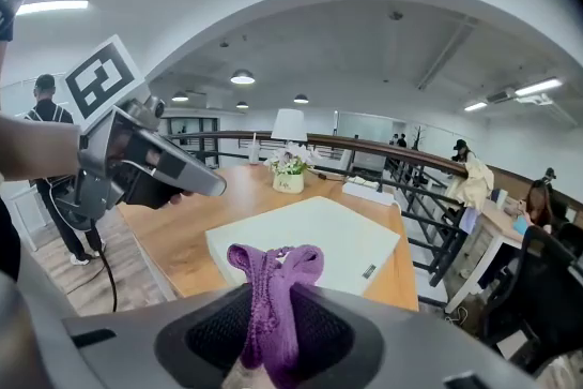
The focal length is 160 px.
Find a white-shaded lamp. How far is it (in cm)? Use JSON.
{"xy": [289, 126], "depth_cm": 87.3}
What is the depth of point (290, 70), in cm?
417.1
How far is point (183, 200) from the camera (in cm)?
55.7
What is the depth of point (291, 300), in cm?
9.6
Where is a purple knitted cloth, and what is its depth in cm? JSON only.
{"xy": [271, 345], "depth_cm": 8.5}
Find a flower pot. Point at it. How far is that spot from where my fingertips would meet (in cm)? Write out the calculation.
Where the fingertips would meet: at (261, 283), depth ~ 10.7 cm
Flower pot: at (287, 183), depth ~ 63.9 cm
Ahead = object depth - fingertip depth = 63.9 - 10.7 = 53.2 cm
Right of the fingertips ~ 6.9 cm
Down from the fingertips ~ -14.4 cm
Straight-line distance = sqrt(ahead**2 + right**2 + down**2) = sqrt(53.2**2 + 6.9**2 + (-14.4)**2) = 55.5 cm
